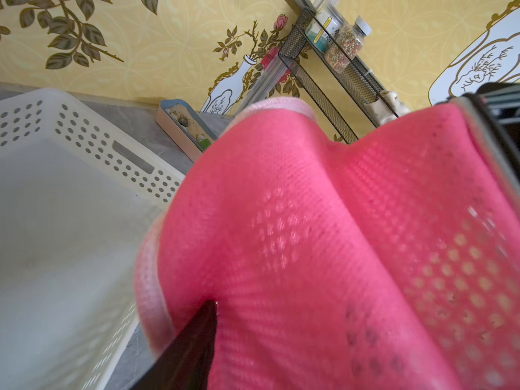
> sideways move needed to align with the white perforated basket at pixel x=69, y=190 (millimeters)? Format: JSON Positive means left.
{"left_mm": 305}
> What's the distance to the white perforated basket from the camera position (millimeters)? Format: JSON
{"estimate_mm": 318}
